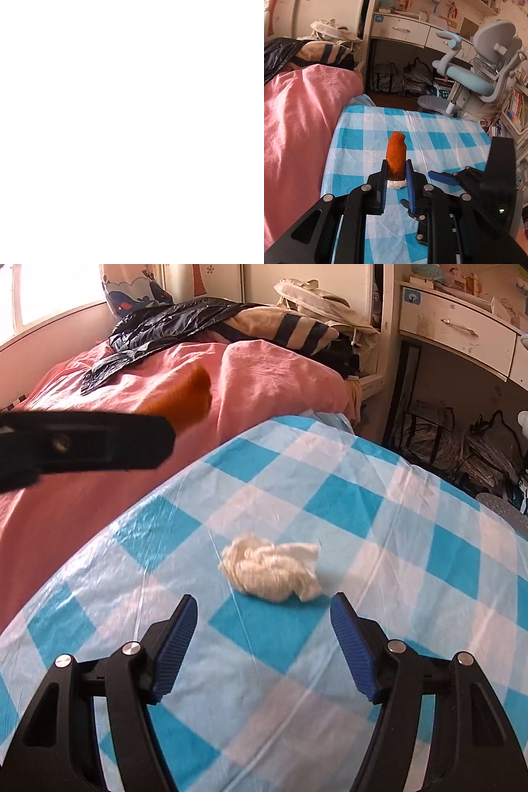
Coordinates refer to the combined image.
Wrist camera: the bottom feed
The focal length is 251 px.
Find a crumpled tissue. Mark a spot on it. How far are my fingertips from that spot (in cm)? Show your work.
Where the fingertips would meet: at (265, 605), depth ≈ 12.9 cm
Crumpled tissue: at (272, 569), depth ≈ 14.9 cm
Forward = object depth − fingertip depth = 14.9 − 12.9 = 2.0 cm
Right of the fingertips ≈ 0.4 cm
Down from the fingertips ≈ -1.7 cm
Total distance = √(forward² + right² + down²) = √(2.0² + 0.4² + (-1.7)²) = 2.7 cm
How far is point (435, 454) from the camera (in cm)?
88.2
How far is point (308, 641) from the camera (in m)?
0.132
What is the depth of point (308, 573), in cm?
15.1
